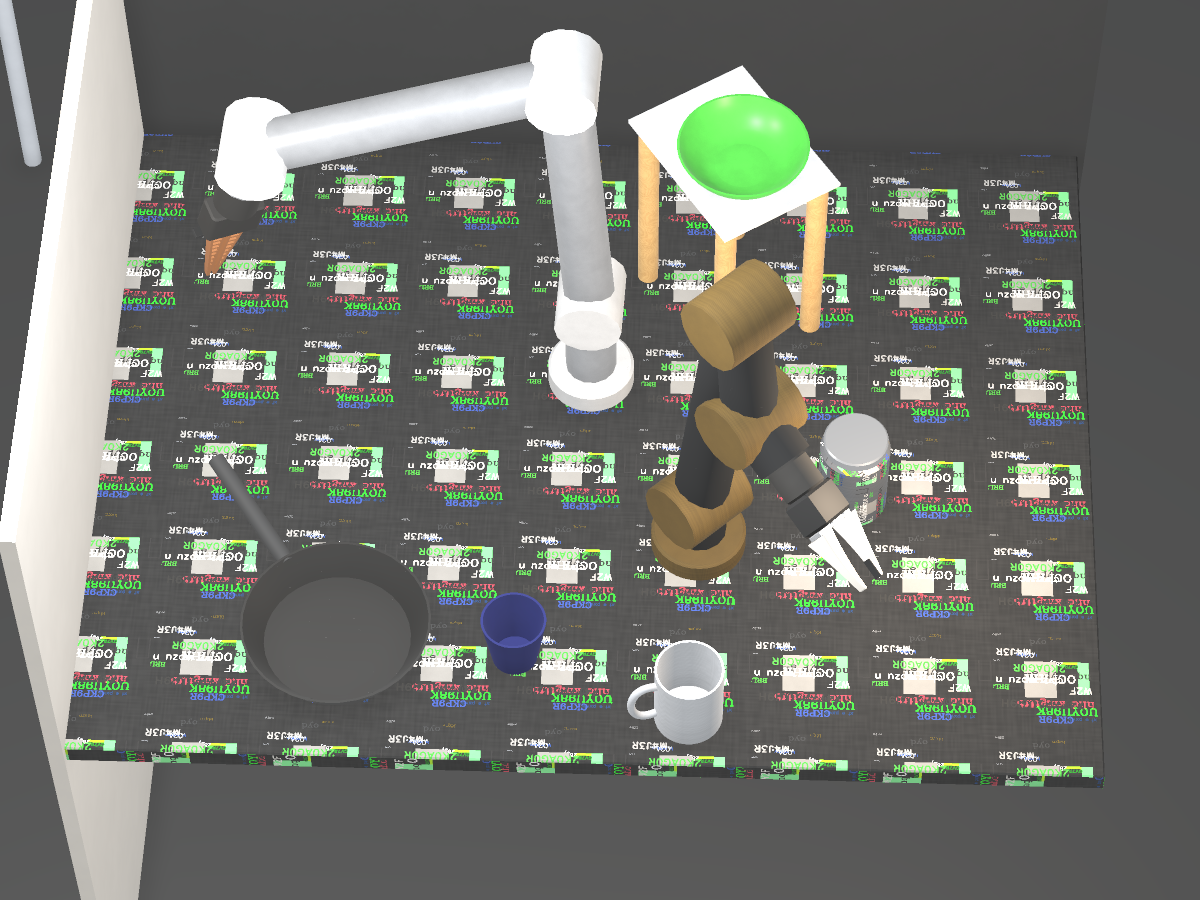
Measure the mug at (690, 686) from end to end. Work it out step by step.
True size ≈ 12.3 cm
Edge pixels: (661, 732), (714, 649)
Size in pixels = √((714 − 661)² + (732 − 649)²) = 98 px
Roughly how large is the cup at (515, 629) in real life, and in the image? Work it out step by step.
True size ≈ 9.9 cm
Edge pixels: (504, 594), (529, 669)
Size in pixels = √((529 − 504)² + (669 − 594)²) = 79 px
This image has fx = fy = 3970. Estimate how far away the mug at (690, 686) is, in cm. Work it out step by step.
Depth = focal length × true size ÷ size in pixels = 3970 × 12.3 ÷ 98 = 498.3 cm
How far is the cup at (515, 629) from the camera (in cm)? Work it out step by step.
Depth = focal length × true size ÷ size in pixels = 3970 × 9.9 ÷ 79 = 497.5 cm
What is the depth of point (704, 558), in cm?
504.4
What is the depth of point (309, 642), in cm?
501.1
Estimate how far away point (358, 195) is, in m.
5.430
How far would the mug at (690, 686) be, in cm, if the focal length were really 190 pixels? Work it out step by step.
Depth = focal length × true size ÷ size in pixels = 190 × 12.3 ÷ 98 = 23.8 cm
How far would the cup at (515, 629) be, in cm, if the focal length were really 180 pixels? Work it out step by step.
Depth = focal length × true size ÷ size in pixels = 180 × 9.9 ÷ 79 = 22.6 cm
